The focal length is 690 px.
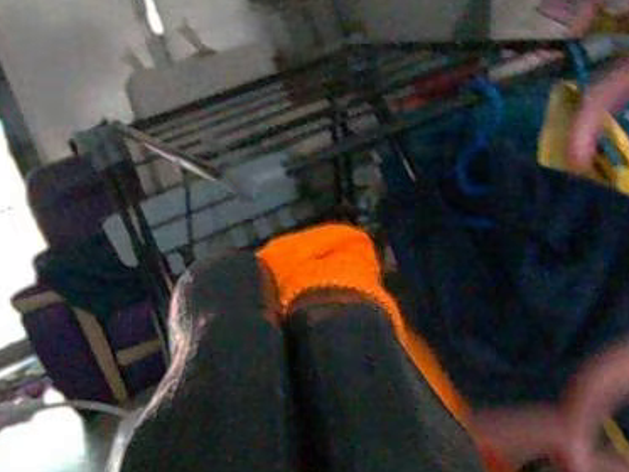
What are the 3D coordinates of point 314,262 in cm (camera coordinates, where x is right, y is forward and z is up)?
(0.0, 10.3, -0.4)

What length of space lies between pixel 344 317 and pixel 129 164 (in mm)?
1249

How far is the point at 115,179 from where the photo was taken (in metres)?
1.273

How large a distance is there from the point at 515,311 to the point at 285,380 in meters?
0.801

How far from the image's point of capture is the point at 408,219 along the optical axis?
0.916m

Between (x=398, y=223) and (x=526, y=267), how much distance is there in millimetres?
184

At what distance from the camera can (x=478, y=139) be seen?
2.767 ft

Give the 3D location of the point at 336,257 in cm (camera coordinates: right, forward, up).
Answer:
(0.3, 10.4, -0.3)

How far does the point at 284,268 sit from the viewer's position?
0.102 m

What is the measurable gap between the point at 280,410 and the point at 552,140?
0.927 meters

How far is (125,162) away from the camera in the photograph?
1.265 metres

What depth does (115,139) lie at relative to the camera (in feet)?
4.136

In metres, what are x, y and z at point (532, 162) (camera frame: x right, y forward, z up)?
(0.238, 0.790, 0.081)

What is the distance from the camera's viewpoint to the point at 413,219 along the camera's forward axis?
91.0cm

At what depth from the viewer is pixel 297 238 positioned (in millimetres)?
110

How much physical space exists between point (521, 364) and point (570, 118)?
32.1 cm

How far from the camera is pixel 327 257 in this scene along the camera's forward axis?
10.4 cm
